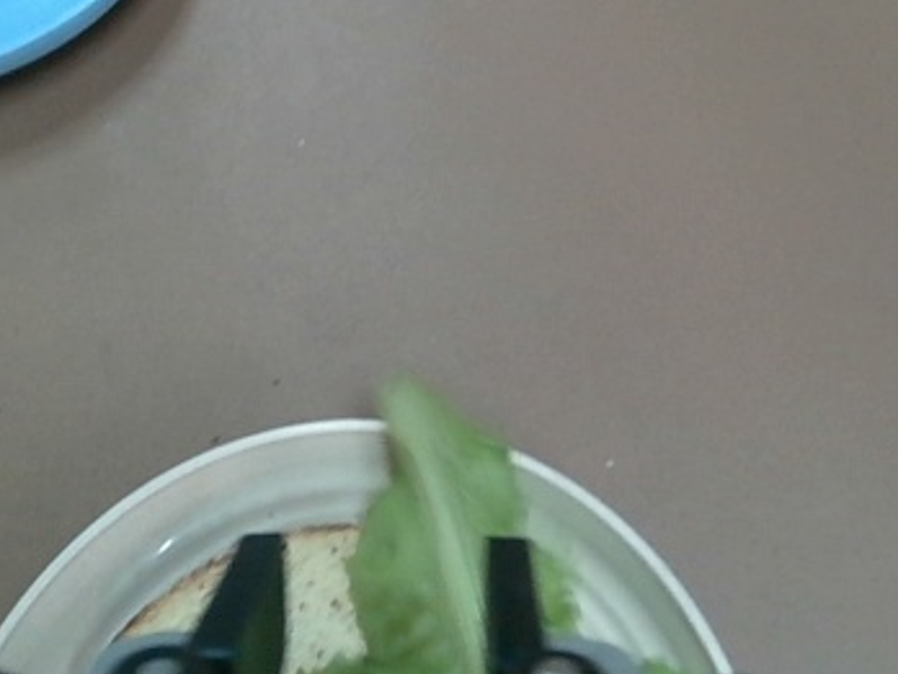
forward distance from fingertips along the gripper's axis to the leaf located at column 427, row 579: 0.072 metres
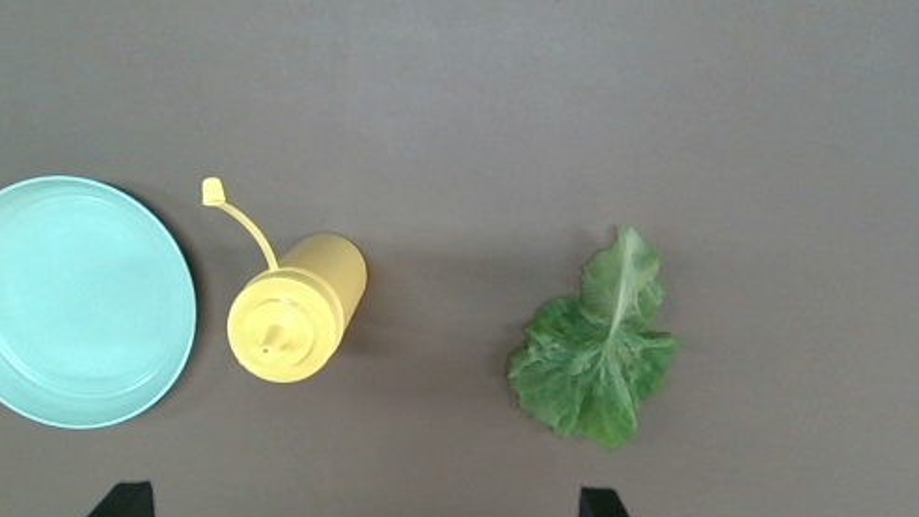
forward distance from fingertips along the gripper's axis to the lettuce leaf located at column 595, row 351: 0.375 metres
